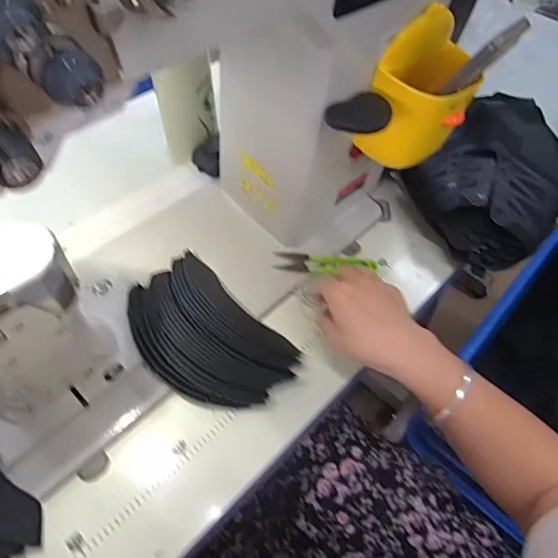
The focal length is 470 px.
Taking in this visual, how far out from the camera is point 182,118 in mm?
591

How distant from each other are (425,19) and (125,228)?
370 mm

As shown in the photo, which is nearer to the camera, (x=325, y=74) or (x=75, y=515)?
(x=325, y=74)

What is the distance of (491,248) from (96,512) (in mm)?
469

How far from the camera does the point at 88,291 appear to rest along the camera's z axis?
0.502 metres

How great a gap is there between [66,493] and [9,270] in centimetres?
20.8

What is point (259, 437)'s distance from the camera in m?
0.441

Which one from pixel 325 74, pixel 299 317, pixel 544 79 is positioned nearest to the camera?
pixel 325 74

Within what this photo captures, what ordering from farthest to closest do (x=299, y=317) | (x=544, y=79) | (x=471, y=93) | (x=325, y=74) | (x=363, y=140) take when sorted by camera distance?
1. (x=544, y=79)
2. (x=299, y=317)
3. (x=363, y=140)
4. (x=471, y=93)
5. (x=325, y=74)

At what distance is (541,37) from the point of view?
0.992 meters

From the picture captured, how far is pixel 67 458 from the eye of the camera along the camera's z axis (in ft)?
1.395

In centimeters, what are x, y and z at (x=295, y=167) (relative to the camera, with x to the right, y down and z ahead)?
(1.7, -11.0, 45.7)

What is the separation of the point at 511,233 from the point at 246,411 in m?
0.353

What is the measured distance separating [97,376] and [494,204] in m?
0.462

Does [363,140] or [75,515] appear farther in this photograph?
[363,140]

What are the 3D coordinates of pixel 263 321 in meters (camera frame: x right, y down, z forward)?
(-0.016, 0.045, 0.509)

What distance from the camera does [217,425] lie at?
44.7cm

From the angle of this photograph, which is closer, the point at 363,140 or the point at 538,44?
the point at 363,140

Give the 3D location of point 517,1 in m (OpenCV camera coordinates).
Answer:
(0.570, -0.664, 1.056)

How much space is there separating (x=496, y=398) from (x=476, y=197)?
0.822 ft

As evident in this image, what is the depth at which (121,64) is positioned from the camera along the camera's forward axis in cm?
23.2

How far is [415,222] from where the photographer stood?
0.605 metres

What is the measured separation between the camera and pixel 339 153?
47.4 centimetres
